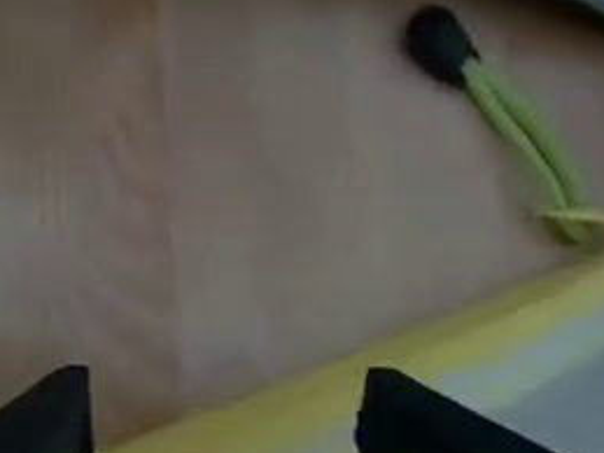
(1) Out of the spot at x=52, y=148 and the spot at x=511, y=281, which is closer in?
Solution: That would be the spot at x=52, y=148.
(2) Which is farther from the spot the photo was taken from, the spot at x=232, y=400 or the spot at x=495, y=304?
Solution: That would be the spot at x=495, y=304.
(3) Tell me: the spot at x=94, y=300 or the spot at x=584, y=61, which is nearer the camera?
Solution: The spot at x=94, y=300, by the look of it.
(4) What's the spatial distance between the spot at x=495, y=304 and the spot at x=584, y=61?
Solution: It's about 7.2 cm.
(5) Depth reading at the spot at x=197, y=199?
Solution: Depth: 16.1 cm.
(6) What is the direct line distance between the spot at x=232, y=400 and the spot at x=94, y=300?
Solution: Best guess: 3.5 cm.
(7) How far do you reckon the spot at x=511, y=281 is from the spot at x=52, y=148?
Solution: They're about 10.9 cm apart.
